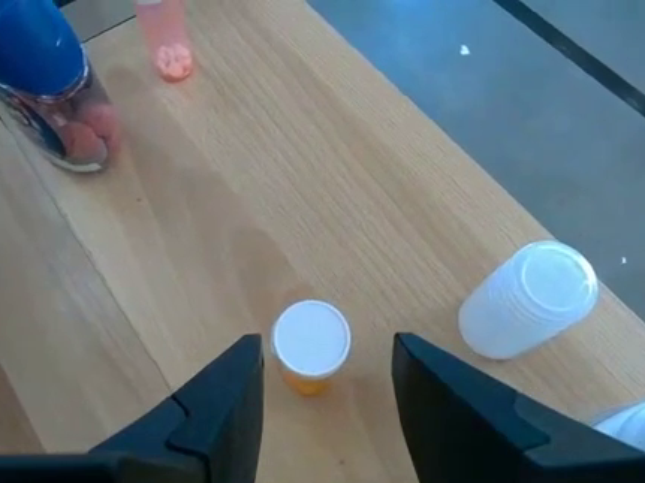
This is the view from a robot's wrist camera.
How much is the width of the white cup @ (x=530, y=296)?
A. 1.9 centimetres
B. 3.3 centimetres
B.
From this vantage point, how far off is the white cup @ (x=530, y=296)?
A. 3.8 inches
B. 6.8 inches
B.
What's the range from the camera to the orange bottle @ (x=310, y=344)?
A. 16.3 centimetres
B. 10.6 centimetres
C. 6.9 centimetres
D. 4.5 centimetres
A.
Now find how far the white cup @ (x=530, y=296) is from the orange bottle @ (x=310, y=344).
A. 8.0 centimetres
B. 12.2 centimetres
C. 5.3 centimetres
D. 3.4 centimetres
A.
